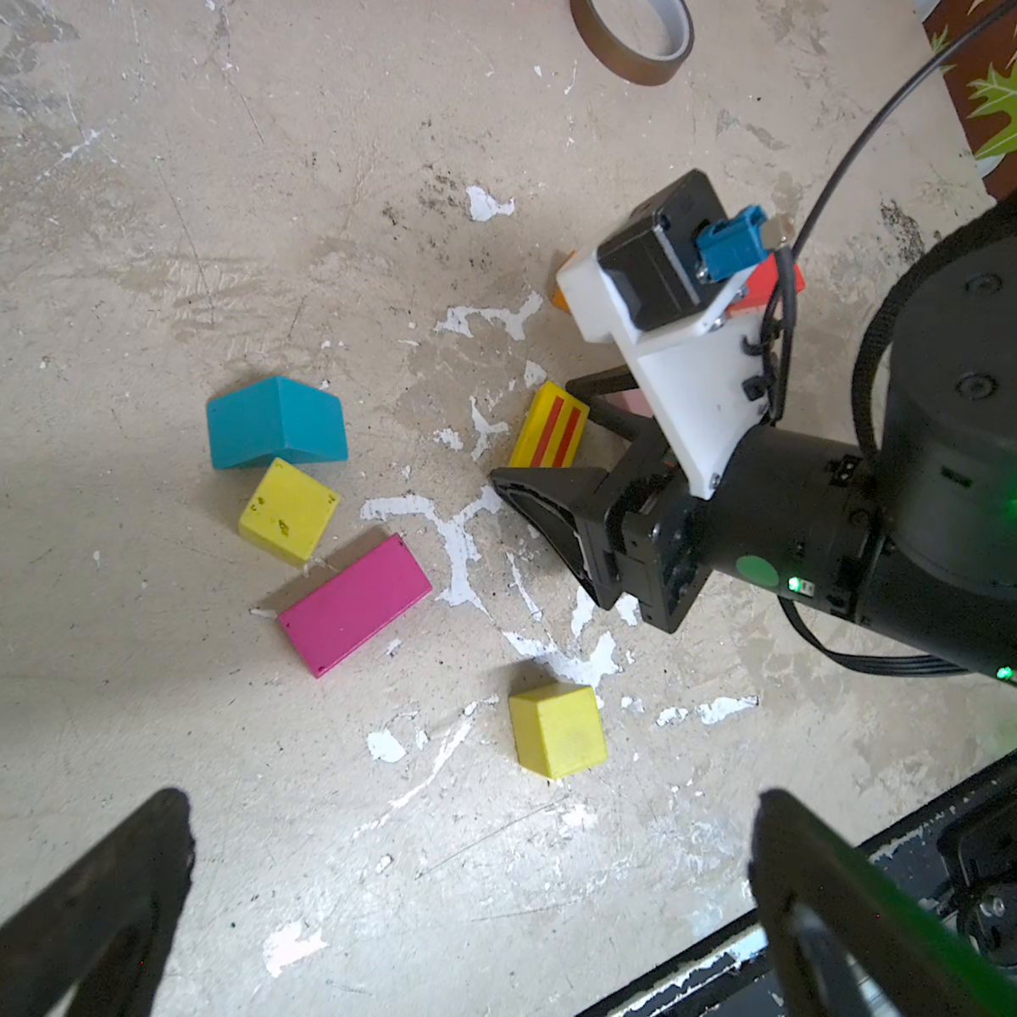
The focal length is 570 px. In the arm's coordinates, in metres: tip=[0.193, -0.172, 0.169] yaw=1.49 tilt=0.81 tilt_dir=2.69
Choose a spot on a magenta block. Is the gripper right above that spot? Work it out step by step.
Magenta block: at (353, 603)
Spot straight below the gripper: (329, 739)
Offset right in the image ≈ 0.005 m
Offset up in the image ≈ 0.051 m
Image right, in the arm's axes = (cos(yaw), sin(yaw)) = (cos(1.49), sin(1.49)) = (0.081, 0.997)
Image up, in the arm's axes = (-sin(yaw), cos(yaw)) = (-0.997, 0.081)
Move = offset right × image right + offset up × image up = 0.005 × (0.081, 0.997) + 0.051 × (-0.997, 0.081) = (-0.050, 0.009) m
New position = tip + move = (0.193, -0.172) + (-0.050, 0.009) = (0.143, -0.163) m
Length of the move = √((-0.050)² + 0.009²) = 0.051 m
Lined up (within 0.02 m)? 0.051 ≥ 0.02, so no
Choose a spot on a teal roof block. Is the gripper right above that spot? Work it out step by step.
Teal roof block: at (277, 421)
Spot straight below the gripper: (329, 739)
Offset right in the image ≈ -0.032 m
Offset up in the image ≈ 0.117 m
Image right, in the arm's axes = (cos(yaw), sin(yaw)) = (cos(1.49), sin(1.49)) = (0.081, 0.997)
Image up, in the arm's axes = (-sin(yaw), cos(yaw)) = (-0.997, 0.081)
Move = offset right × image right + offset up × image up = -0.032 × (0.081, 0.997) + 0.117 × (-0.997, 0.081) = (-0.119, -0.022) m
New position = tip + move = (0.193, -0.172) + (-0.119, -0.022) = (0.074, -0.194) m
Length of the move = √((-0.119)² + (-0.022)²) = 0.121 m
Lined up (within 0.02 m)? 0.121 ≥ 0.02, so no
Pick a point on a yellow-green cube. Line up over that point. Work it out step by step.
Yellow-green cube: at (290, 510)
Spot straight below the gripper: (329, 739)
Offset right in the image ≈ -0.025 m
Offset up in the image ≈ 0.082 m
Image right, in the arm's axes = (cos(yaw), sin(yaw)) = (cos(1.49), sin(1.49)) = (0.081, 0.997)
Image up, in the arm's axes = (-sin(yaw), cos(yaw)) = (-0.997, 0.081)
Move = offset right × image right + offset up × image up = -0.025 × (0.081, 0.997) + 0.082 × (-0.997, 0.081) = (-0.084, -0.018) m
New position = tip + move = (0.193, -0.172) + (-0.084, -0.018) = (0.109, -0.190) m
Length of the move = √((-0.084)² + (-0.018)²) = 0.086 m
Lined up before moving (within 0.02 m)? 0.086 ≥ 0.02, so no
